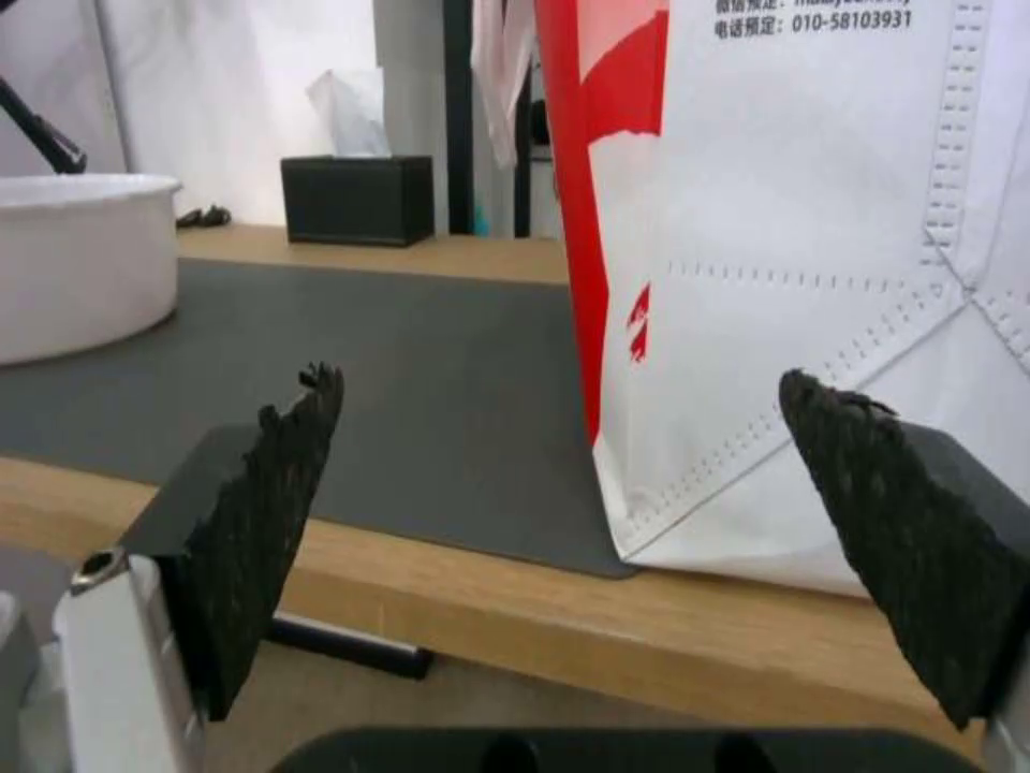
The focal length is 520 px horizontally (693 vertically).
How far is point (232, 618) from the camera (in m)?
0.08
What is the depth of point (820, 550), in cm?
22.3
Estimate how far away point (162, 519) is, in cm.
7.8
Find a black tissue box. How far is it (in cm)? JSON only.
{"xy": [341, 200], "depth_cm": 79.0}
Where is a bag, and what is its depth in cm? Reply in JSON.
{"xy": [795, 178], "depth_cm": 19.1}
